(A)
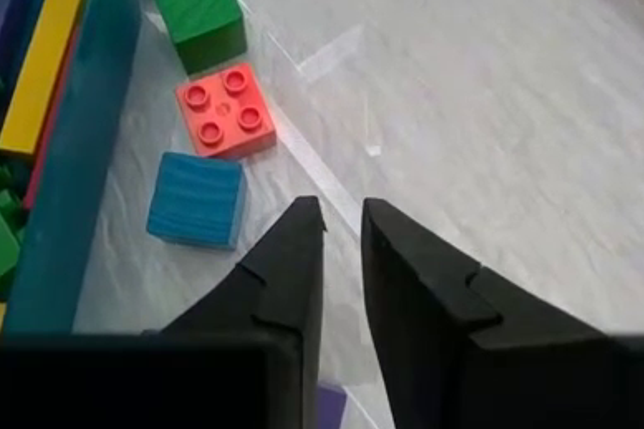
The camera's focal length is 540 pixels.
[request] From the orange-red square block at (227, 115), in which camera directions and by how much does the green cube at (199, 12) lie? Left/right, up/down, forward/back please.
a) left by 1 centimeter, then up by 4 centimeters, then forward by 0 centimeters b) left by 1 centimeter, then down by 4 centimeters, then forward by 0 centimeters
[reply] a)
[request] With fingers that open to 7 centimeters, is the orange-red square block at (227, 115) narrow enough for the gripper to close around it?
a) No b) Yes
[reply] b)
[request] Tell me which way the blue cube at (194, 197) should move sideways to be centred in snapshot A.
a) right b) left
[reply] a)
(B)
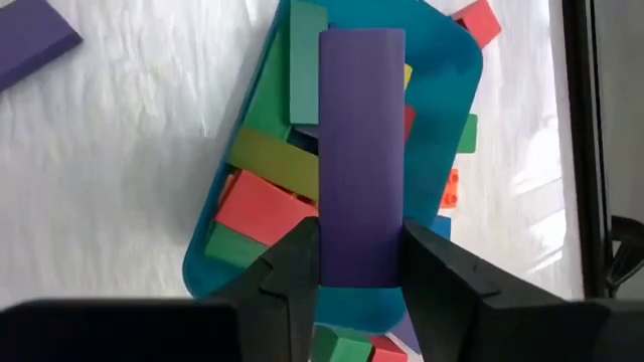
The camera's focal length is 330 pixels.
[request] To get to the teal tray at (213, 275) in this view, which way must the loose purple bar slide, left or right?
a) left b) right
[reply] b)
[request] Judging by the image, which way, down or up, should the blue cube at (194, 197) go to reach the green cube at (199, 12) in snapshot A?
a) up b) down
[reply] a)
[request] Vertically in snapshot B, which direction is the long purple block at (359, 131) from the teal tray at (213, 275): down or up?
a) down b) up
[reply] b)
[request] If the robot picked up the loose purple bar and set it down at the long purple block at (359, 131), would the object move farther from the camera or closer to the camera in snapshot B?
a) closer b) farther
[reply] a)
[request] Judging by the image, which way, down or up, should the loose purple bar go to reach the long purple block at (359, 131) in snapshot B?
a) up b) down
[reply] b)
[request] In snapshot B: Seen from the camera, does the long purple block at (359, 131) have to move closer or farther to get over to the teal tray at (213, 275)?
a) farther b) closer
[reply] a)
